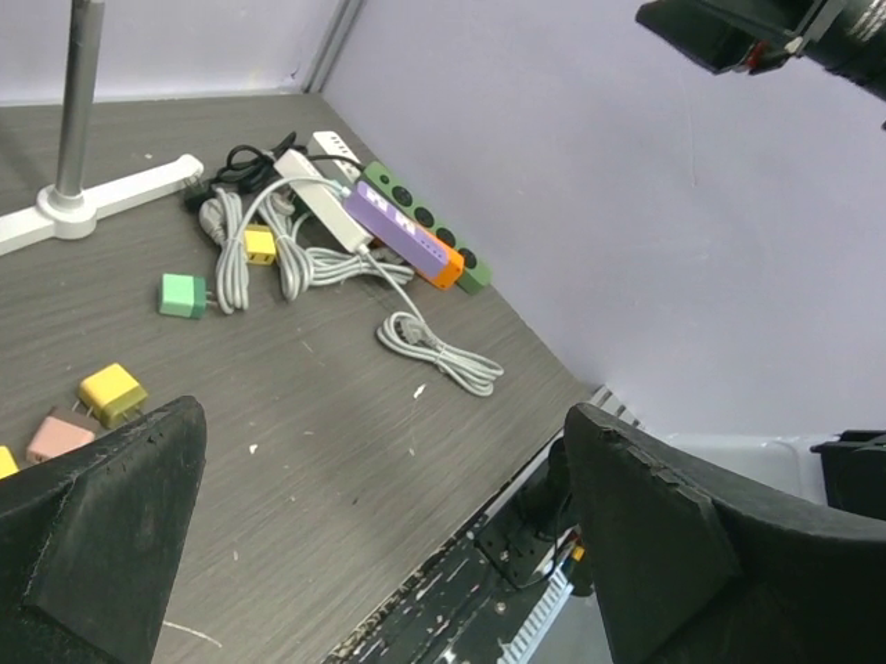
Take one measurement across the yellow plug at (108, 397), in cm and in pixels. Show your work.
Physical size ≈ 4.5 cm
Edge pixels: (92, 413), (132, 377)
Size in pixels = √((132 - 92)² + (413 - 377)²) = 54 px
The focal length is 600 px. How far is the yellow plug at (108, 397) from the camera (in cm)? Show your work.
Distance = focal length × physical size / size in pixels = 600 × 4.5 / 54 = 50.0 cm
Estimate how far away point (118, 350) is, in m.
0.579
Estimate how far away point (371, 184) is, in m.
0.860
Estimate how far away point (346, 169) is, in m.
0.894
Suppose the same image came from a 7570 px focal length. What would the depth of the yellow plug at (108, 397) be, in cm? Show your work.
Distance = focal length × physical size / size in pixels = 7570 × 4.5 / 54 = 630.8 cm
